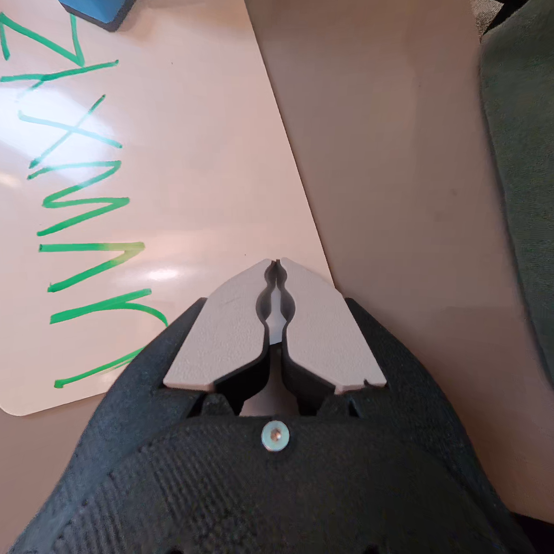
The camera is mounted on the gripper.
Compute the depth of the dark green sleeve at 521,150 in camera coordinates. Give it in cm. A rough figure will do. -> 14 centimeters.
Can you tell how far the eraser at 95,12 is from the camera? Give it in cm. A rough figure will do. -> 16 centimeters.
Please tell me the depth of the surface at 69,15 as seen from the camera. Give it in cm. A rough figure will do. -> 18 centimeters.
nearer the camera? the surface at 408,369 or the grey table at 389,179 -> The surface at 408,369.
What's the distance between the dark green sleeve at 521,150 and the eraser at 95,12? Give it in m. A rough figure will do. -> 0.29 meters.
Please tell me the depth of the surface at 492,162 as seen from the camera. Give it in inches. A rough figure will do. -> 6 inches.
